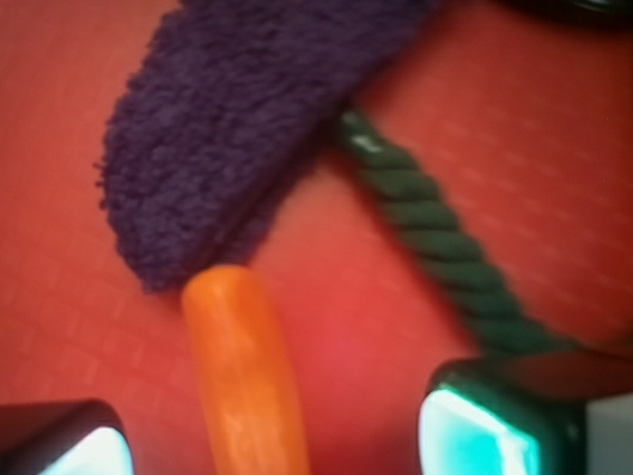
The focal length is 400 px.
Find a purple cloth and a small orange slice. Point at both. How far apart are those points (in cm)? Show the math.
Purple cloth: at (242, 122), depth ≈ 7.4 cm
Small orange slice: at (254, 421), depth ≈ 6.8 cm
Difference in the image plane ≈ 5.4 cm
Depth difference = 7.4 − 6.8 = 0.6 cm
Straight-line distance = √(difference in the image plane² + depth difference²) = √(5.4² + 0.6²) = 5.4 cm
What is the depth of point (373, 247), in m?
0.089
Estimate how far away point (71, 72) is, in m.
0.088
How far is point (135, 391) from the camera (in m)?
0.087
